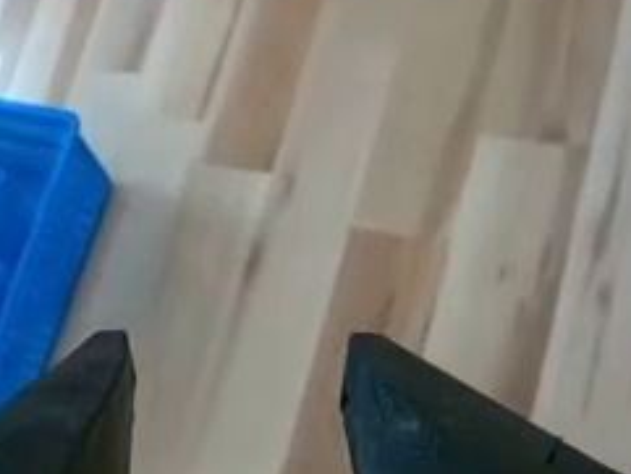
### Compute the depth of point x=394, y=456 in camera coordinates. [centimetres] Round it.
9 cm

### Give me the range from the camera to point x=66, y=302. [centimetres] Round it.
41 cm

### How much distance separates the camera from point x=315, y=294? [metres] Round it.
0.38 m

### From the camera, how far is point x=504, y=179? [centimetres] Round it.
37 cm

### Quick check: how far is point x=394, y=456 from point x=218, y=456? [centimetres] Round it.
29 cm

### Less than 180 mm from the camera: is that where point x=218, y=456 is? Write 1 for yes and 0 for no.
0

